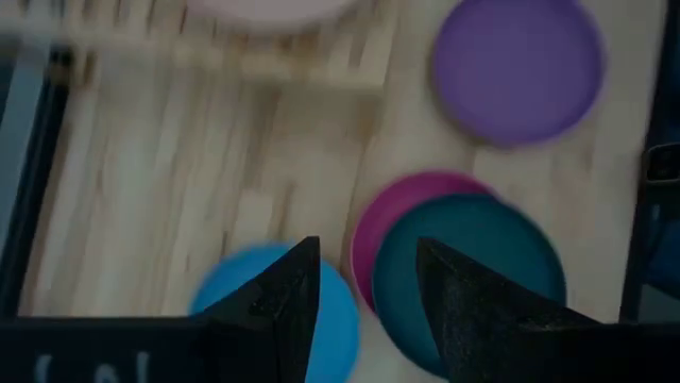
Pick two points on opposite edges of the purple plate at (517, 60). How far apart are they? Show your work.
Actual size ≈ 19.7 cm
Edges: (432, 72), (602, 72)
Size in the image = 602 - 432 = 170 px
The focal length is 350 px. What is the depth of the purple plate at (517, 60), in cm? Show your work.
Depth = focal length * actual size / size in the image = 350 * 19.7 / 170 = 40.6 cm
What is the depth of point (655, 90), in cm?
42.1
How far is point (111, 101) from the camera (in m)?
0.438
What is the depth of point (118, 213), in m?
0.428
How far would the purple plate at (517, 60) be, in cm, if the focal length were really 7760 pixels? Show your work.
Depth = focal length * actual size / size in the image = 7760 * 19.7 / 170 = 899.2 cm
